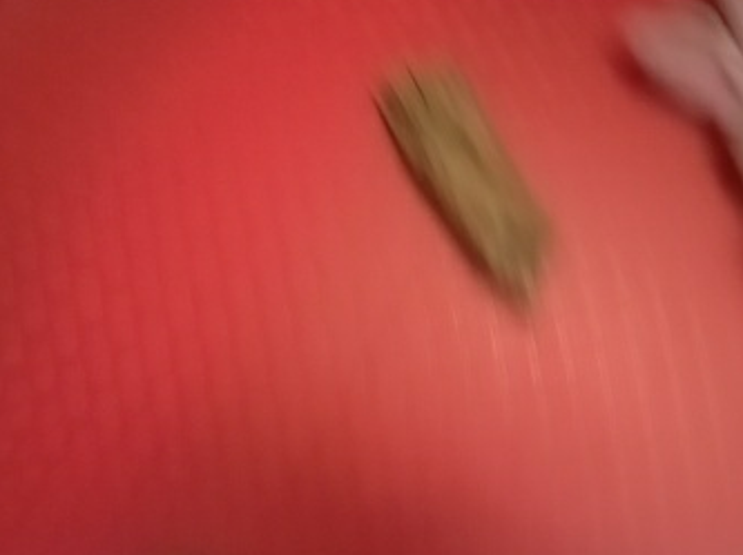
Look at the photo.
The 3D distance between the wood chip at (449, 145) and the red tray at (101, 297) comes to 4 inches.
